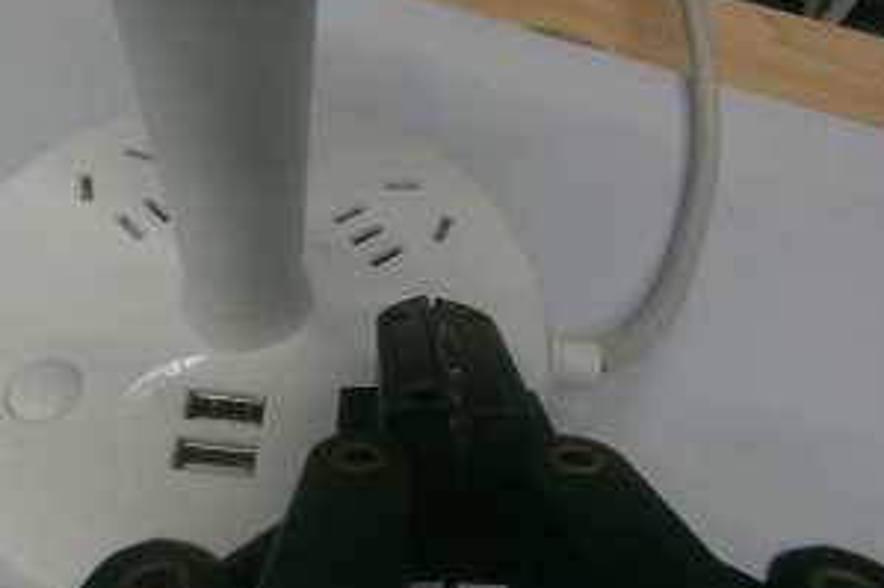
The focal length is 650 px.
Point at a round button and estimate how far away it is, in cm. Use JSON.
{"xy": [42, 388], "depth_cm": 10.8}
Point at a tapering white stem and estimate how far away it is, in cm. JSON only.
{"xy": [223, 134], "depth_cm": 7.7}
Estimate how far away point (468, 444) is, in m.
0.076
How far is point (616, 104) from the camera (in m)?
0.209
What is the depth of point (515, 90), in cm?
20.7
